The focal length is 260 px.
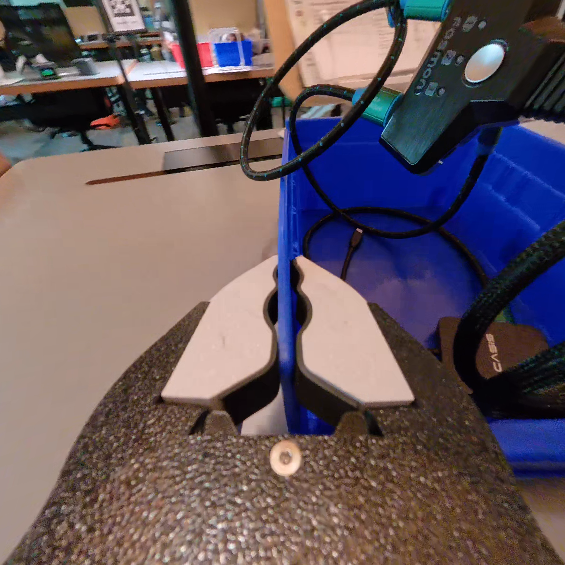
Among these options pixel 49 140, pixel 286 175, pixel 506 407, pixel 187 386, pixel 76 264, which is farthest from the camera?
pixel 49 140

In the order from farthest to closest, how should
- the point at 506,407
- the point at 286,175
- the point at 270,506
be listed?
the point at 286,175 > the point at 506,407 > the point at 270,506

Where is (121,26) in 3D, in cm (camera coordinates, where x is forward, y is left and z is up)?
(180.7, 111.7, 177.7)

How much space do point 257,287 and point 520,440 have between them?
11.1cm

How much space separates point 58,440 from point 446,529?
21.2cm

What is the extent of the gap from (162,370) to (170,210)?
329 millimetres

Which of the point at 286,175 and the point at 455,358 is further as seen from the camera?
the point at 286,175

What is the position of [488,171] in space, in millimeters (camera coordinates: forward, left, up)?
(246, -201, 108)

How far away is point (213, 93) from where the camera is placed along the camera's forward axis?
1504mm

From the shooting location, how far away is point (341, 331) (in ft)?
0.268

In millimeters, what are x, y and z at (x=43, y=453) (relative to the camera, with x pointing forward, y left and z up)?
(157, 143, -102)

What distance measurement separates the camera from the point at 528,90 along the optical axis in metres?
0.103

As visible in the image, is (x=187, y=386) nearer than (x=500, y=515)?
No

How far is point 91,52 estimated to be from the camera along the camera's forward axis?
2.865 metres

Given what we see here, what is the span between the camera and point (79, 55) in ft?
6.686

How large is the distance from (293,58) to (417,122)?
12.3 cm

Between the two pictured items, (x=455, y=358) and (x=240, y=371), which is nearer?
(x=240, y=371)

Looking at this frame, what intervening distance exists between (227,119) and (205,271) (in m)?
1.870

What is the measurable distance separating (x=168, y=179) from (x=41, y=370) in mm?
327

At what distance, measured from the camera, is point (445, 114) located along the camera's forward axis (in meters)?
0.125

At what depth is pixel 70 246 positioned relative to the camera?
304 mm

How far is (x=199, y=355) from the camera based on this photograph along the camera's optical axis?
75 mm

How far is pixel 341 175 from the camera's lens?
30.0 cm
